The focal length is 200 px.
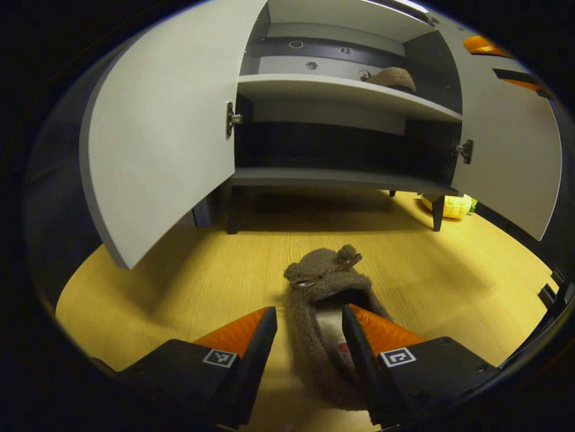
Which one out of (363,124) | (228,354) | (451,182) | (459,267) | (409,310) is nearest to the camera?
(228,354)

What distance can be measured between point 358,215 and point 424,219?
0.192 meters

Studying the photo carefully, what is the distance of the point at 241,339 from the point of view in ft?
0.285

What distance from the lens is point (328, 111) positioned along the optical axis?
18.50 inches

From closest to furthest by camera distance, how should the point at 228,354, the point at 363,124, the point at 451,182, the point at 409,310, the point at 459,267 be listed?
the point at 228,354, the point at 409,310, the point at 459,267, the point at 451,182, the point at 363,124

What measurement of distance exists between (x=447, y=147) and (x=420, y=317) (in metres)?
0.423

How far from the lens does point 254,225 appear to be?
0.388 meters

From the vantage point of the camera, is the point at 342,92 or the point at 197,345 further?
the point at 342,92

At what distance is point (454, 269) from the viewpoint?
0.772 feet

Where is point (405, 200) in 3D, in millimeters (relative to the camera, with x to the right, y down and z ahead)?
(382, -61, 539)

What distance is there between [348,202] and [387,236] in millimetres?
184

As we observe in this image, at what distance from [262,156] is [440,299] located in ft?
1.726

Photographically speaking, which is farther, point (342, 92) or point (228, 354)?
point (342, 92)

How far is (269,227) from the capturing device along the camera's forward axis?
38.3 cm

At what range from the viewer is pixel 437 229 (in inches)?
13.89

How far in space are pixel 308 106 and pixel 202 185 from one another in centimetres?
43.7

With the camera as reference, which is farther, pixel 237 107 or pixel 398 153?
pixel 398 153

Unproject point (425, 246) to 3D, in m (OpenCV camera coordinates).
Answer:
(0.275, 0.069, 0.307)

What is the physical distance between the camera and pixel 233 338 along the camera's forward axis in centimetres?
8.9

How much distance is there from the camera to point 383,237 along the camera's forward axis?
1.122ft

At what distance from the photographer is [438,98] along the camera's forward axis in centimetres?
29.4

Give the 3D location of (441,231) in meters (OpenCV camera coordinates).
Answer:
(0.370, 0.041, 0.355)

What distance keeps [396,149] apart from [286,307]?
0.589 meters
